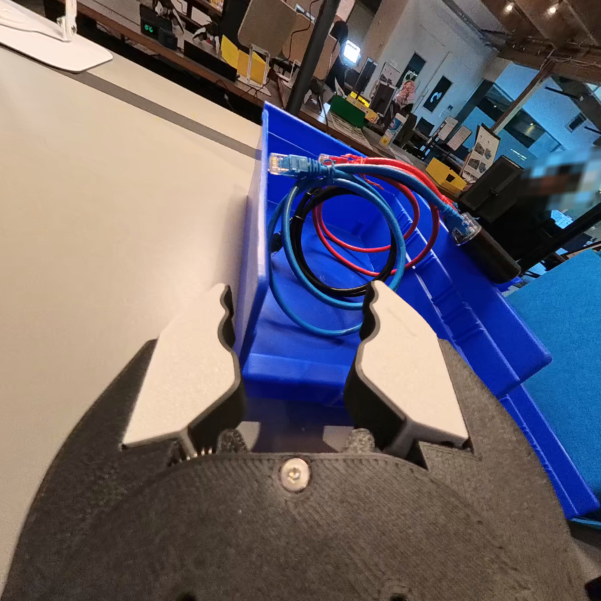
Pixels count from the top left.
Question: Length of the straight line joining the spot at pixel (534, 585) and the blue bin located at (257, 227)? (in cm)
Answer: 13 centimetres

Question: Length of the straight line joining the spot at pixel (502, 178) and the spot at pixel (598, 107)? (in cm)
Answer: 667 centimetres

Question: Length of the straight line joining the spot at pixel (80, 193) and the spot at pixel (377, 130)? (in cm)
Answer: 246 centimetres

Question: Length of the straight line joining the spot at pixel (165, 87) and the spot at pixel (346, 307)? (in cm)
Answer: 54 centimetres

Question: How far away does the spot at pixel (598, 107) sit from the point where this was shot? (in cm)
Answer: 495 centimetres

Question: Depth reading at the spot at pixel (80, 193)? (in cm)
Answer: 22 centimetres

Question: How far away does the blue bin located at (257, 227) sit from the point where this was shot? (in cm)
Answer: 12 centimetres

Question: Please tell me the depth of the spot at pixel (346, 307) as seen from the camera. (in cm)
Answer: 18 centimetres

